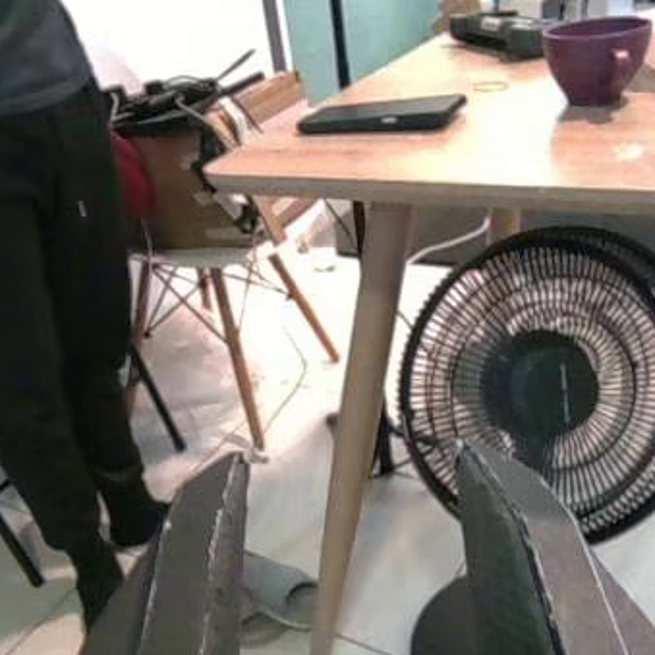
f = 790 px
If this photo were placed immediately to the left of another photo, would the dark cup be closer to the join than to this photo's outer edge?
=> Yes.
When adding a border on one side to centre the dark cup, which side is left without a border, right or left?
=> Left.
